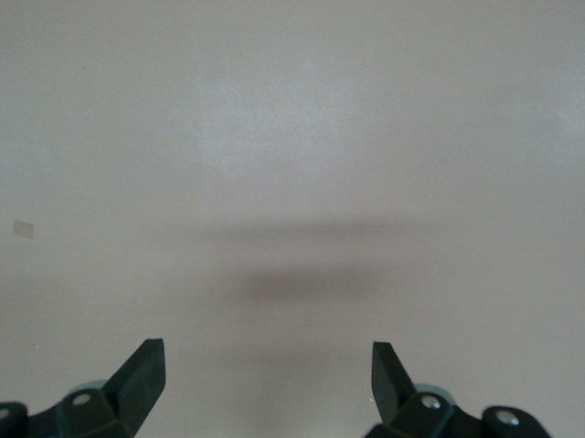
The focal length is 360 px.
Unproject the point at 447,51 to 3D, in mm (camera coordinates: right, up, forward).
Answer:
(225, 249, 517)

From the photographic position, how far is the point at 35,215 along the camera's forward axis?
53.4cm

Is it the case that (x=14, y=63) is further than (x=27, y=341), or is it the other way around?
(x=27, y=341)

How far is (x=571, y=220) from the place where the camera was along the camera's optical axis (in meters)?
0.56

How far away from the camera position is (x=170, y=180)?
0.53 m

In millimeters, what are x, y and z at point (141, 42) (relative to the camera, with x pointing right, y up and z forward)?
(-220, 256, 503)

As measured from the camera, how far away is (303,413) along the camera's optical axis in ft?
1.95

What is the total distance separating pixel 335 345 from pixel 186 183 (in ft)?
1.15

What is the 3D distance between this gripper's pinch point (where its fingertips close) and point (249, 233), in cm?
39.1

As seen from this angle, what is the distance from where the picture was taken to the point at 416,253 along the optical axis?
560mm

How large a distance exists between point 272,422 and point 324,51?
1.974 feet

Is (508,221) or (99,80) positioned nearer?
(99,80)

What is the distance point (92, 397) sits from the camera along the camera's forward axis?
0.344 feet

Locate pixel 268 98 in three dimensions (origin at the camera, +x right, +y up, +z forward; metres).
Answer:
(-0.039, 0.180, 0.519)

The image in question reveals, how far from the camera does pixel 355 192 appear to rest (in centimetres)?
54.4

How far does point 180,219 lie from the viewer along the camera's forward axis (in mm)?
542

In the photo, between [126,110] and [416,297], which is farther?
[416,297]

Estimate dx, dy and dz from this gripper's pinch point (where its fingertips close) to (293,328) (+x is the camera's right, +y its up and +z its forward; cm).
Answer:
(0.9, -11.6, 40.9)

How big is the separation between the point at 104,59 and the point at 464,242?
609 mm

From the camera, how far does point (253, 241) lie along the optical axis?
55.0 centimetres

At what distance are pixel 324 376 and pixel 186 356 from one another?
0.23 meters

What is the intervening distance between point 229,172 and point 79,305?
12.67 inches

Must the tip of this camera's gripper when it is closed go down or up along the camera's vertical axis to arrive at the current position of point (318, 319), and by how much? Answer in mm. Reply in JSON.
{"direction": "down", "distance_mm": 101}

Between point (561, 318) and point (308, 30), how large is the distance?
2.014ft

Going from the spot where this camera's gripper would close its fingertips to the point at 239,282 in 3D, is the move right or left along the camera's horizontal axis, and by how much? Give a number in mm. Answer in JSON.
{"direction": "left", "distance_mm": 76}
